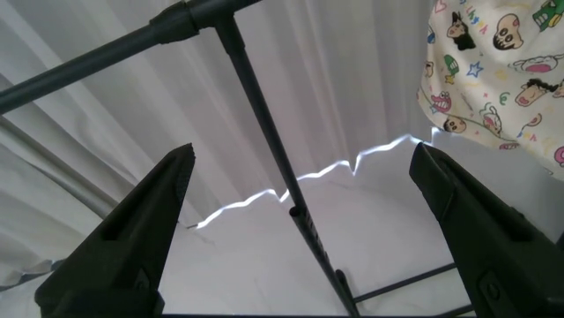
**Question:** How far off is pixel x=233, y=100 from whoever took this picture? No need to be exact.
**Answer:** 118 centimeters.

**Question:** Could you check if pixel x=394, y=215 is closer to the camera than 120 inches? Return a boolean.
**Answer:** True

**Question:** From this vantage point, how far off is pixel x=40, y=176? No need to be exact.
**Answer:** 114 centimeters.

